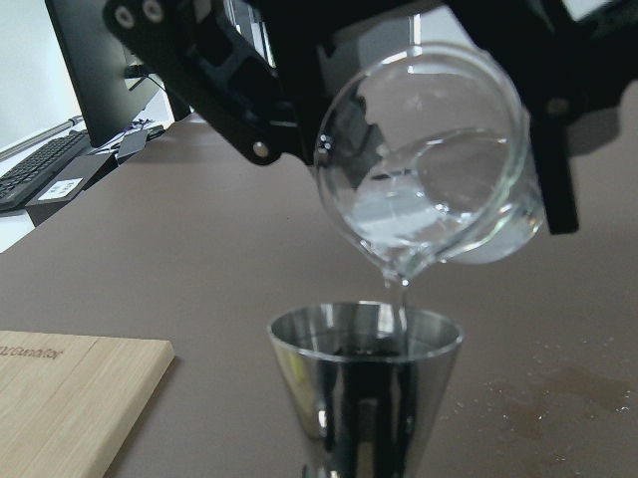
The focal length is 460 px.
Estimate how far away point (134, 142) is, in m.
1.057
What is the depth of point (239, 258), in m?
0.493
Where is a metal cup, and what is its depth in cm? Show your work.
Position in the image: (366, 400)
Edge pixels: (288, 389), (444, 389)
Apparent size = 444 - 288 = 156 px
Physical size ≈ 3.7 cm
Distance from the camera = focal length × physical size / apparent size = 460 × 3.7 / 156 = 10.9 cm
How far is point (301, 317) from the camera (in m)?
0.132
